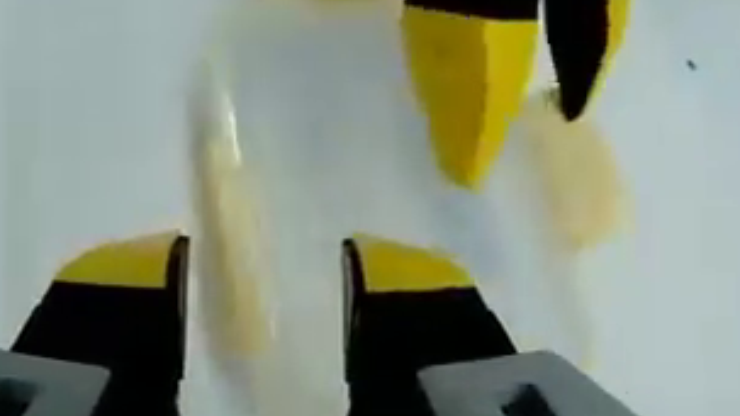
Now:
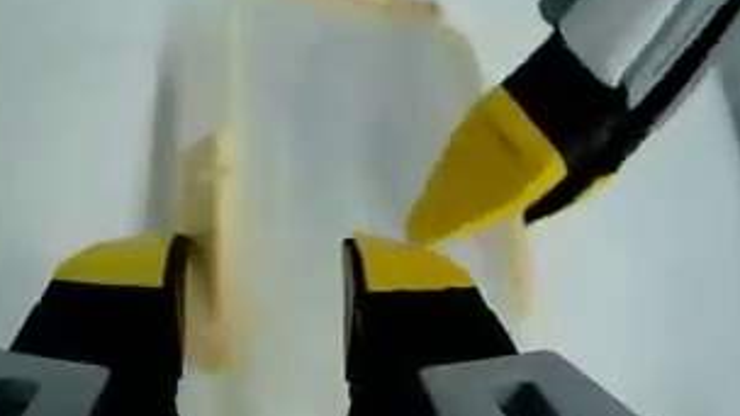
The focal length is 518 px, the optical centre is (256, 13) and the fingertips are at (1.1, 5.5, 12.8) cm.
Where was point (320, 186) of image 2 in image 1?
[342, 173]
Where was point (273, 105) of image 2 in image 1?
[285, 113]
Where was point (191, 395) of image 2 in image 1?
[208, 393]
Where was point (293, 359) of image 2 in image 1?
[324, 353]
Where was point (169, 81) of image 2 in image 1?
[190, 119]
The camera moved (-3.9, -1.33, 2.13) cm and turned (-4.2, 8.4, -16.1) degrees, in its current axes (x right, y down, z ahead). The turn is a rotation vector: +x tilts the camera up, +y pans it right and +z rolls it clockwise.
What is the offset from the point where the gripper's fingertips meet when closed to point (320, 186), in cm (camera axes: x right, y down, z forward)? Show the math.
In image 1: (342, 173)
Lens distortion: small
With the camera's turn undone = (342, 173) rotated by (4.2, -8.4, 16.1) degrees = (224, 138)
Shift in x = 224 − 320 = -96 px
Pixels from centre = 224 − 256 = -32 px
Depth = (focal length × move right − pixels from centre × move ahead) ÷ shift = (518 × (-3.9) − (-32) × 2.13) ÷ (-96) = (-2020.2 − (-68.16)) ÷ (-96) = -1952.04 ÷ (-96) = 20.3 cm
Right of the camera ≈ 2.6 cm
Down from the camera ≈ 7.1 cm
From the fingertips = (right, down, depth) − fingertips = (2.6, 7.1, 20.3) − (1.1, 5.5, 12.8) = (1.5, 1.6, 7.5) cm
If I closed now, would that point be between the fingertips? no
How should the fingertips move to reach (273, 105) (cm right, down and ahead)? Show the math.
In image 1: (285, 113)
Lens distortion: small
With the camera's turn undone = (285, 113) rotated by (4.2, -8.4, 16.1) degrees = (186, 68)
Shift in x = 186 − 273 = -87 px
Pixels from centre = 186 − 256 = -70 px
Depth = (focal length × move right − pixels from centre × move ahead) ÷ shift = (518 × (-3.9) − (-70) × 2.13) ÷ (-87) = (-2020.2 − (-149.1)) ÷ (-87) = -1871.1 ÷ (-87) = 21.5 cm
Right of the camera = (x − centre x) × depth ÷ focal length = (273 − 256) × 21.5 ÷ 518 = 0.7 cm
Down from the camera = (y − centre y) × depth ÷ focal length = (105 − 13) × 21.5 ÷ 518 = 3.8 cm
From the fingertips = (right, down, depth) − fingertips = (0.7, 3.8, 21.5) − (1.1, 5.5, 12.8) = (-0.4, -1.7, 8.7) cm
If I closed now, would that point be between the fingertips? no
